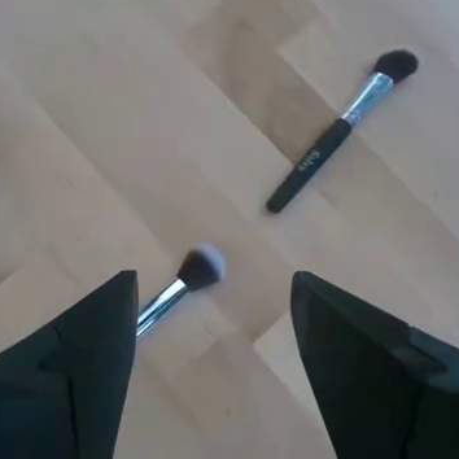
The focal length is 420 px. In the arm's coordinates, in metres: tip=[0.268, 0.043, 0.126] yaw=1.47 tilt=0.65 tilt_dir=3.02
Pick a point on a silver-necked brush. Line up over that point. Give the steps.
Silver-necked brush: at (183, 284)
Spot straight below the gripper: (193, 326)
Error right in the picture ≈ -0.006 m
Error up in the picture ≈ 0.022 m
Picture right, in the arm's axes = (cos(yaw), sin(yaw)) = (cos(1.47), sin(1.47)) = (0.101, 0.995)
Picture up, in the arm's axes = (-sin(yaw), cos(yaw)) = (-0.995, 0.101)
Move = error right × picture right + error up × picture up = -0.006 × (0.101, 0.995) + 0.022 × (-0.995, 0.101) = (-0.022, -0.004) m
Goal = tip + move = (0.268, 0.043) + (-0.022, -0.004) = (0.246, 0.039) m
Distance to move = √((-0.022)² + (-0.004)²) = 0.022 m
Already lined up (within 0.02 m)? 0.022 ≥ 0.02, so no
